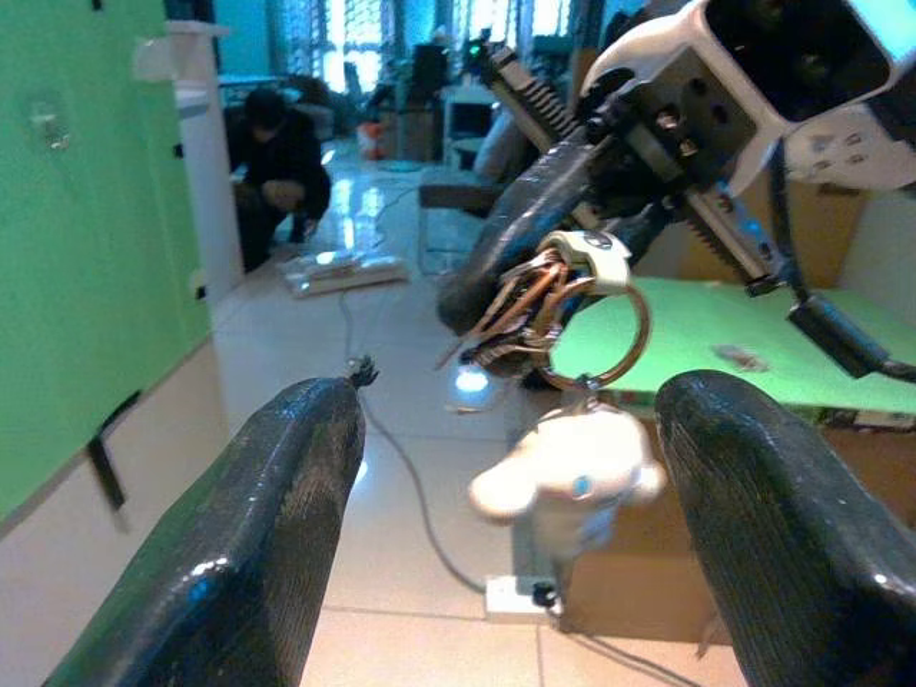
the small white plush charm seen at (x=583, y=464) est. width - 4 cm
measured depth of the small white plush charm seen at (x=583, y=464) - 14 cm
